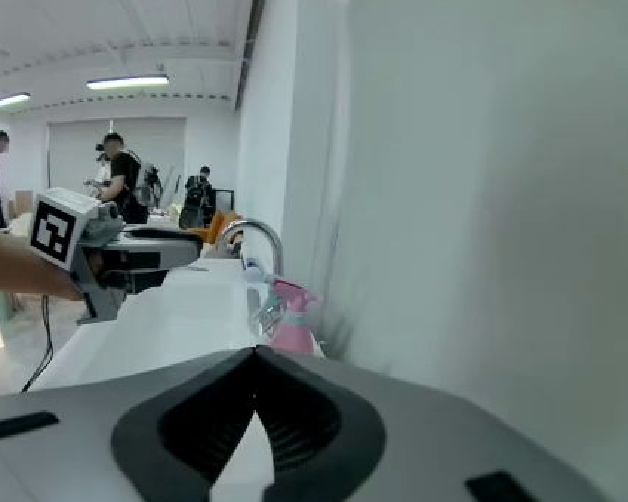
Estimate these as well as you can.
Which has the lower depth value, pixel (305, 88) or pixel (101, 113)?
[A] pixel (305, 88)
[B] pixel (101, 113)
A

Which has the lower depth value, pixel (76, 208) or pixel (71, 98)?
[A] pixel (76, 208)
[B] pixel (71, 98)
A

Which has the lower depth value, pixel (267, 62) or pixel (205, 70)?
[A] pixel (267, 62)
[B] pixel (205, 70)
A

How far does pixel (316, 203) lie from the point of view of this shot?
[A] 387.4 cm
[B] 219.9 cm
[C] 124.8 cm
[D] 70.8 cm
D

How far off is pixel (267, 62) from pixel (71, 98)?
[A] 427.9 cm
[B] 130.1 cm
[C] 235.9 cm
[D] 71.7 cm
A

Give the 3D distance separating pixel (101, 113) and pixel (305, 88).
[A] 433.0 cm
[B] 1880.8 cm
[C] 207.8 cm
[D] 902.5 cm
A

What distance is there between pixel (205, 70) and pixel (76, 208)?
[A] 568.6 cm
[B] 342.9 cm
B

